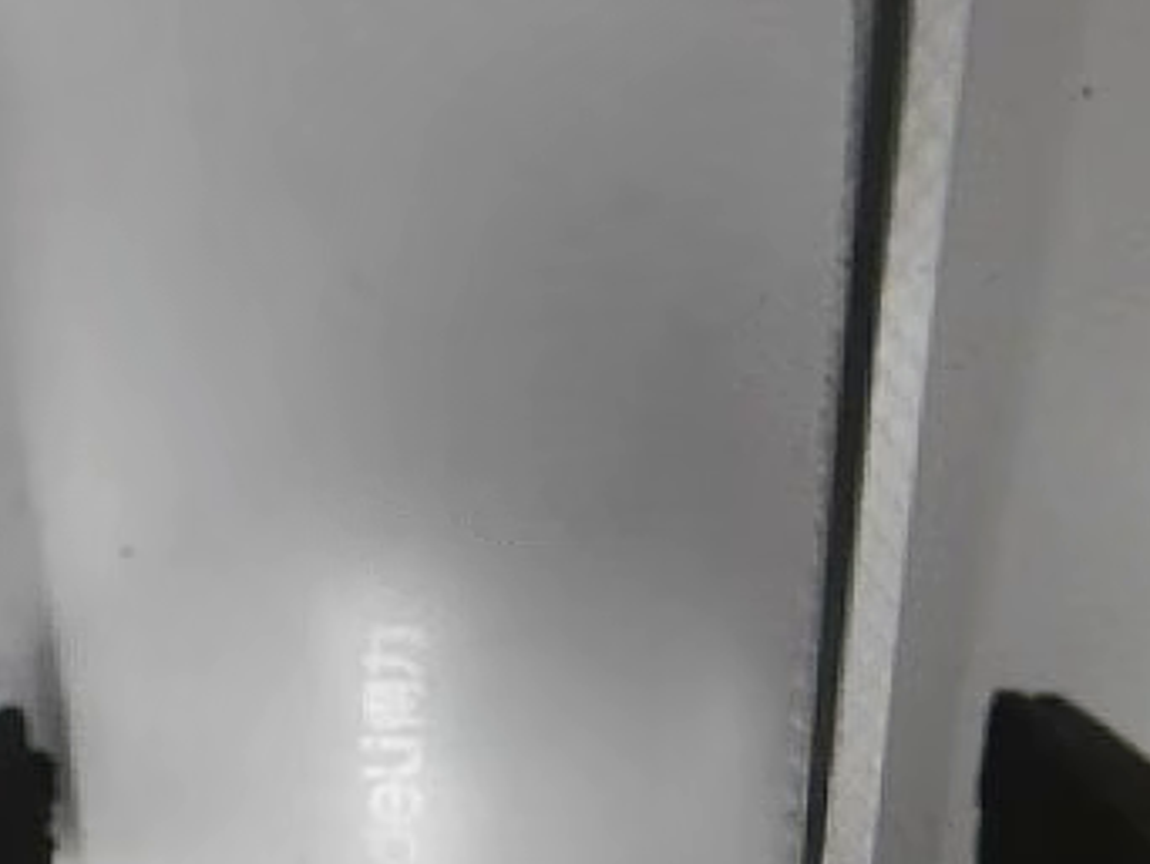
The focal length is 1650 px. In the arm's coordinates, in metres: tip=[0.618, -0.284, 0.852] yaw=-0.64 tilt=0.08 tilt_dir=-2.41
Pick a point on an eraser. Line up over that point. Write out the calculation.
Eraser: at (401, 536)
Spot straight below the gripper: (509, 734)
Error right in the picture ≈ -0.008 m
Error up in the picture ≈ 0.018 m
Picture right, in the arm's axes = (cos(yaw), sin(yaw)) = (cos(-0.64), sin(-0.64)) = (0.802, -0.597)
Picture up, in the arm's axes = (-sin(yaw), cos(yaw)) = (0.597, 0.802)
Move = error right * picture right + error up * picture up = -0.008 * (0.802, -0.597) + 0.018 * (0.597, 0.802) = (0.004, 0.019) m
Target = tip + move = (0.618, -0.284) + (0.004, 0.019) = (0.622, -0.265) m
Length of the move = sqrt(0.004^2 + 0.019^2) = 0.019 m
Lined up before the move (within 0.02 m)? 0.019 < 0.02, so yes
